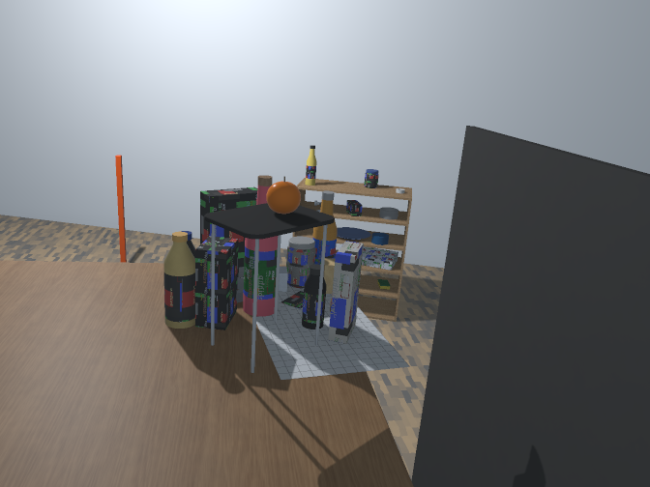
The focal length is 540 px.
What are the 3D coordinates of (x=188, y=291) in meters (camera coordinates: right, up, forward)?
(-0.275, -0.096, 1.062)

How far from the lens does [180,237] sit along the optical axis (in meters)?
1.04

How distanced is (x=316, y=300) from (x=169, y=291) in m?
0.30

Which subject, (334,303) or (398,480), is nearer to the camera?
(398,480)

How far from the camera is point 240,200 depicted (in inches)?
50.91

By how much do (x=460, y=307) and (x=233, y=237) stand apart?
0.63 meters

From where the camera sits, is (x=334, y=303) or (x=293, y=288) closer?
(x=334, y=303)

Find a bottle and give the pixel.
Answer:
(179, 283)

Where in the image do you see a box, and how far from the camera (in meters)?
(345, 291), 1.043 meters

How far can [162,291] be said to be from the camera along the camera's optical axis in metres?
1.25

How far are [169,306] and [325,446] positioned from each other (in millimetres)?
458

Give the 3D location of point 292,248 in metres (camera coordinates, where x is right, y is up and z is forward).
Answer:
(-0.080, -0.013, 1.300)

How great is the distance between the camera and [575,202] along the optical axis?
981 mm

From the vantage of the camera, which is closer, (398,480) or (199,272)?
(398,480)

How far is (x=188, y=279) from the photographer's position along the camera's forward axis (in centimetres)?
105.4

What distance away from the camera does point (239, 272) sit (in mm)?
1354

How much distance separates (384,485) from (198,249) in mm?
553

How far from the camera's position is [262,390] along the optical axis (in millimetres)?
898

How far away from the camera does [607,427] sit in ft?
2.91

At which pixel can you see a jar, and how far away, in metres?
(300, 260), 1.296 metres
